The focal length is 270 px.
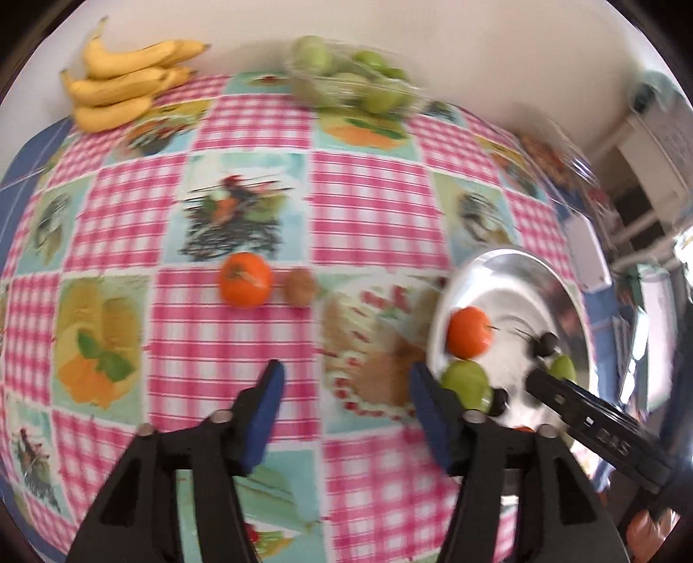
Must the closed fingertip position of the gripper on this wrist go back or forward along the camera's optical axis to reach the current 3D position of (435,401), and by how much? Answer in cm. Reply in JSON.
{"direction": "back", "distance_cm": 4.5}

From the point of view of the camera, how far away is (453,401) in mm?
85

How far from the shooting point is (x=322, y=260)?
200 mm

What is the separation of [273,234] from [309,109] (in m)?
0.186

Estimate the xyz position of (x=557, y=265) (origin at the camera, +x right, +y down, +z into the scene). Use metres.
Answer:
(0.288, -0.044, 0.276)

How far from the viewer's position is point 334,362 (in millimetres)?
180

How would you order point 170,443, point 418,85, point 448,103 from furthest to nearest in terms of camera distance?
point 448,103 → point 418,85 → point 170,443

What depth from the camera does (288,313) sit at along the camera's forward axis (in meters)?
0.183

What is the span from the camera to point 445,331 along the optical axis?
0.186m

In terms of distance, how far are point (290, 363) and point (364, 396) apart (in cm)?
5.6

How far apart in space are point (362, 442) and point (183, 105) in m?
0.419

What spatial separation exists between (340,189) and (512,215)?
22.0 cm

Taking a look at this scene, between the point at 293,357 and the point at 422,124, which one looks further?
the point at 422,124

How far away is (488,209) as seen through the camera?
265mm

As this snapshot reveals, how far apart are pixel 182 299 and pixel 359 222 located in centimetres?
15.5

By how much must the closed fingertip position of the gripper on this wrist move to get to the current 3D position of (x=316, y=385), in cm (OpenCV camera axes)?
(-1.9, 2.4, 4.1)

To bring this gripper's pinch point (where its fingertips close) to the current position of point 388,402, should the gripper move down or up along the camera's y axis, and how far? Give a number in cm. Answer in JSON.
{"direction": "down", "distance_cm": 4.0}

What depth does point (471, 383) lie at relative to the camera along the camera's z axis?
161 millimetres

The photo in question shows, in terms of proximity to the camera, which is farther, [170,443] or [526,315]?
[526,315]

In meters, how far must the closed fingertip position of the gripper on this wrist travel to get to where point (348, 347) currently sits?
0.055

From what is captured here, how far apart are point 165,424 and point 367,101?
375 millimetres

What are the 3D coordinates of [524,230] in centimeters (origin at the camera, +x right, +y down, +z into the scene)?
(22.6, -8.5, 27.4)

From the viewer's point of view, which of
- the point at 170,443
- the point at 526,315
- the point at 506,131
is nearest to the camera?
the point at 170,443

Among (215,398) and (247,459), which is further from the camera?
(215,398)

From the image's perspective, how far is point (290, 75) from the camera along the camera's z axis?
21.8 centimetres

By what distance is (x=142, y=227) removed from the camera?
0.569 feet

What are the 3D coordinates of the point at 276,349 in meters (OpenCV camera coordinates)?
(-0.046, 0.035, 0.174)
